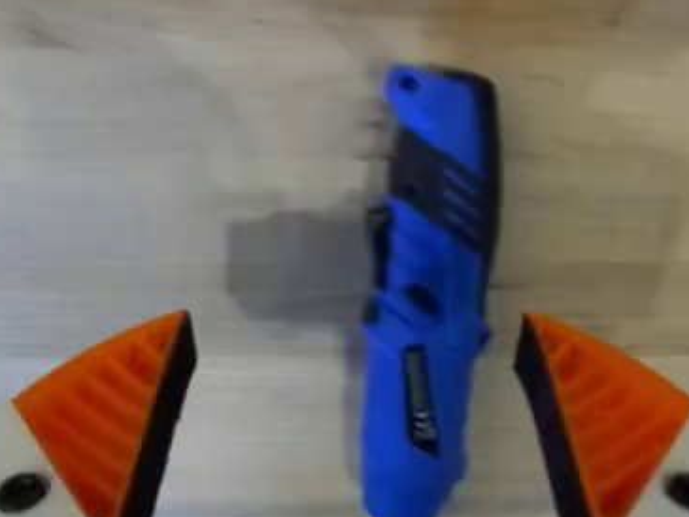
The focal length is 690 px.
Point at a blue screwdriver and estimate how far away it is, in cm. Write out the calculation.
Pixel: (433, 225)
Opposite edges: (364, 313), (485, 323)
Apparent size = √((485 − 364)² + (323 − 313)²) = 121 px
Physical size ≈ 5.0 cm
Depth = focal length × physical size / apparent size = 690 × 5.0 / 121 = 28.5 cm
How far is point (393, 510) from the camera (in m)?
0.306
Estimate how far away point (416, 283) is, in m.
0.278
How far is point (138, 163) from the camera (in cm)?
30.2
